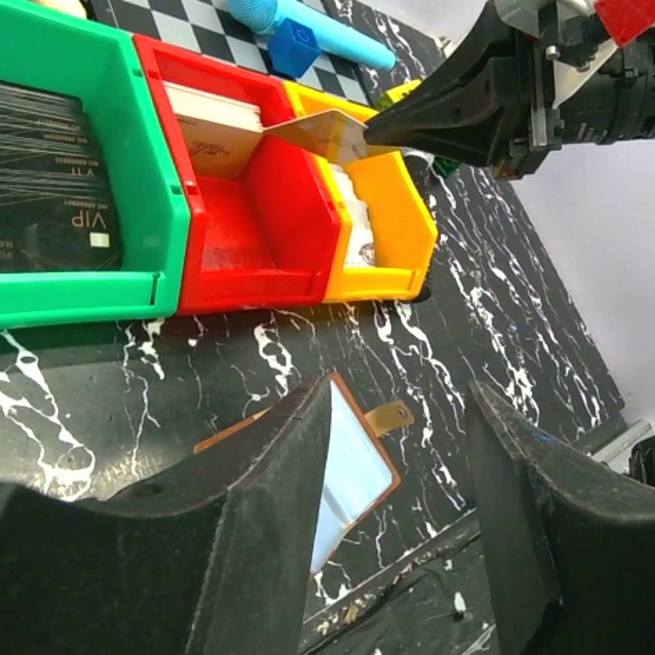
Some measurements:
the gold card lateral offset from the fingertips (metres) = left by 0.044
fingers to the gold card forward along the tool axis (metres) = 0.236
